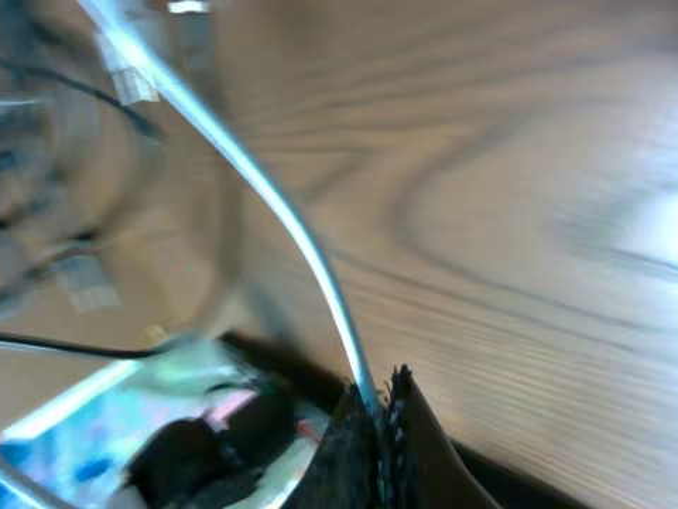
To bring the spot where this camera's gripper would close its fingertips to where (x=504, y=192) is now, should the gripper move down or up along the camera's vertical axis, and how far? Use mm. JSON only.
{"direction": "up", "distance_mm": 57}

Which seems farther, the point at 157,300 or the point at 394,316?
the point at 157,300

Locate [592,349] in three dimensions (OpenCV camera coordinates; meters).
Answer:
(0.097, 0.036, 0.168)

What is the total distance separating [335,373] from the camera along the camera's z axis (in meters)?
0.401

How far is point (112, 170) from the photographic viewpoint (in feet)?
2.206

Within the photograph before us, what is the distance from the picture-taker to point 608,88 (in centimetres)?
11.9

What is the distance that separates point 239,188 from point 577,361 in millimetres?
260

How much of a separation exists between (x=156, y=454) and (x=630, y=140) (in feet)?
1.393

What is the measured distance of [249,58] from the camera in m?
0.248

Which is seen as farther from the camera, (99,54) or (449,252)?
(99,54)

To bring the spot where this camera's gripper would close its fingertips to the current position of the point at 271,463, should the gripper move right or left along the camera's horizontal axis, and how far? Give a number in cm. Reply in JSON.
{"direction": "left", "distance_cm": 6.7}

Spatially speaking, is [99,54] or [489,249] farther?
[99,54]

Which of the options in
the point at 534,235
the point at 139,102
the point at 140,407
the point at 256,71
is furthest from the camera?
the point at 140,407

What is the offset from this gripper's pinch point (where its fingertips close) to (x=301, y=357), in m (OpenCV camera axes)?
(-0.041, 0.064, 0.349)

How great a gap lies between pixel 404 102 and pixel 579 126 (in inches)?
2.76

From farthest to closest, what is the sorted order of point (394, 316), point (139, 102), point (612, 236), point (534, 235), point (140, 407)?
point (140, 407)
point (139, 102)
point (394, 316)
point (534, 235)
point (612, 236)

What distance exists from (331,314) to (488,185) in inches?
7.66

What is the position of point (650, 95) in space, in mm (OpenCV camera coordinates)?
(80, -41, 112)

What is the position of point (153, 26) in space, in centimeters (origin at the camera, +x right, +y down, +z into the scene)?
(-12.6, -15.5, 31.7)

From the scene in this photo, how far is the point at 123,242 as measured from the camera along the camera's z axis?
914 millimetres

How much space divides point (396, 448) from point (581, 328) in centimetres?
12.9

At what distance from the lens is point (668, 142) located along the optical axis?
11.4 cm

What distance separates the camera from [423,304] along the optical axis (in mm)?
240

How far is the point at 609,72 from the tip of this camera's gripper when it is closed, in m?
0.108

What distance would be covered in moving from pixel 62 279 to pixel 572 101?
0.930 m

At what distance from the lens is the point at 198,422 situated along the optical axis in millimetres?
439

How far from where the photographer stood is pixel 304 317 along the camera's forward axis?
0.386m
